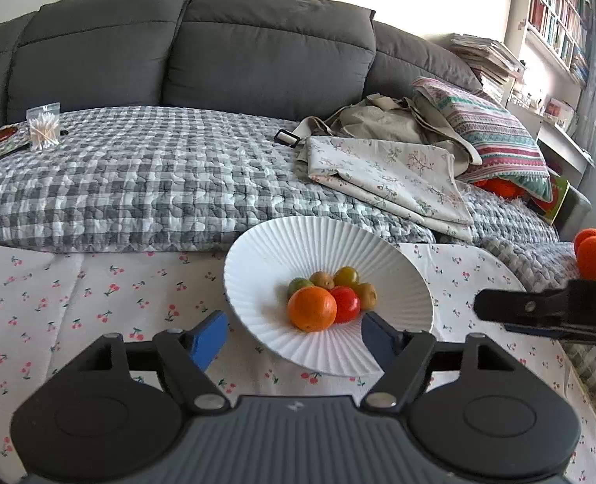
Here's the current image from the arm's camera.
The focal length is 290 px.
The spot at pixel (231, 251) is how far from the camera?
The spot at pixel (231, 251) sits about 0.282 m away.
How much extra distance from the camera does the spot at pixel (426, 36) have compared with the spot at pixel (404, 297)?
Approximately 0.640 m.
How far is it from the spot at pixel (159, 424) over to the spot at pixel (231, 251)?
About 0.239 m apart.
